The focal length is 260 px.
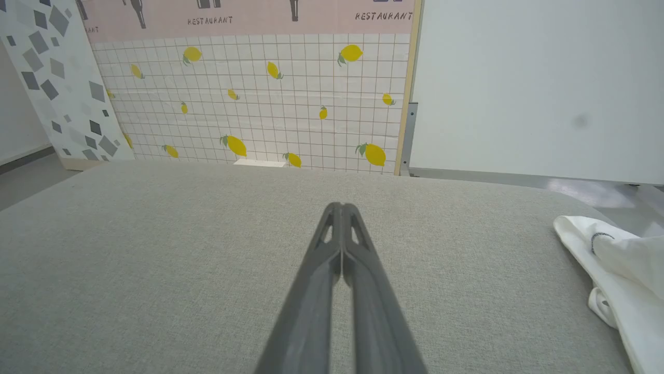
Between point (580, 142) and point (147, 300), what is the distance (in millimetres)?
1429

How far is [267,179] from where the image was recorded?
48.3 centimetres

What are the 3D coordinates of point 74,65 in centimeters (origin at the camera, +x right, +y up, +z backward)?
(-112.0, 53.1, -105.2)

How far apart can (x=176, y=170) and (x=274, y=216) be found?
304 mm

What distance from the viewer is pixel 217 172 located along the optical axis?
20.43 inches

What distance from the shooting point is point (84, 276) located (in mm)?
288

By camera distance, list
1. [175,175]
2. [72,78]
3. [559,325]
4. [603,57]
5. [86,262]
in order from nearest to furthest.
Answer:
[559,325], [86,262], [175,175], [603,57], [72,78]

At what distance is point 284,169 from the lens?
52.6 cm

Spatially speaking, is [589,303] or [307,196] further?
[307,196]

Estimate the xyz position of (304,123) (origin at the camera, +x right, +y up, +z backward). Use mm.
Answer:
(-108, 248, -1005)

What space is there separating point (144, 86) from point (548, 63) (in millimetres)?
1572

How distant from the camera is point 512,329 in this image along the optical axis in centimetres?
22.9

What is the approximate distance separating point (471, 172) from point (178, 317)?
47.29 inches

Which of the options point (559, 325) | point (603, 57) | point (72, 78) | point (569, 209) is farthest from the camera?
point (72, 78)

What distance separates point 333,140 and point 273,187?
0.60 meters

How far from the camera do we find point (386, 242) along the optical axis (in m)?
0.33

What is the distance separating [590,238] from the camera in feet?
0.98

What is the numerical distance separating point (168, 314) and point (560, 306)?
39.1cm

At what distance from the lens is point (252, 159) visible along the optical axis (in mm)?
1121

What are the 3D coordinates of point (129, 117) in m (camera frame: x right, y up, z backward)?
(-0.925, 0.318, -1.142)

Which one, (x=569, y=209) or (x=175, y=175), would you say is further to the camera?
(x=175, y=175)

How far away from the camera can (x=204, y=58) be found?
95.1cm

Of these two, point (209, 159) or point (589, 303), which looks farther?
point (209, 159)
